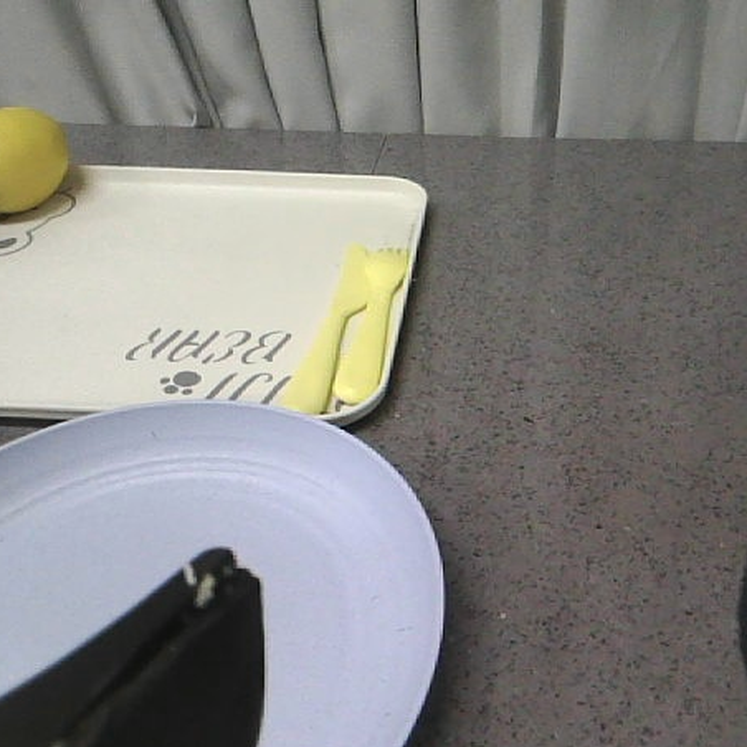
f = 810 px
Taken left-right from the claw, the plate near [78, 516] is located 17.4 centimetres left.
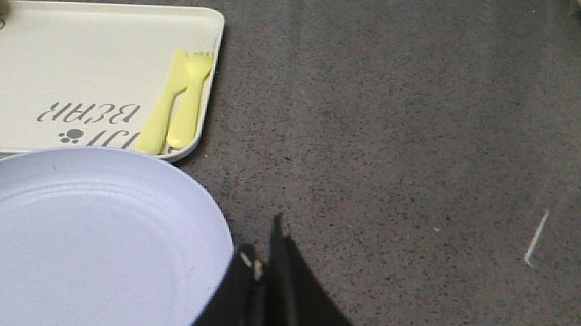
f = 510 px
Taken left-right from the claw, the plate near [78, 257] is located 11.9 centimetres left.
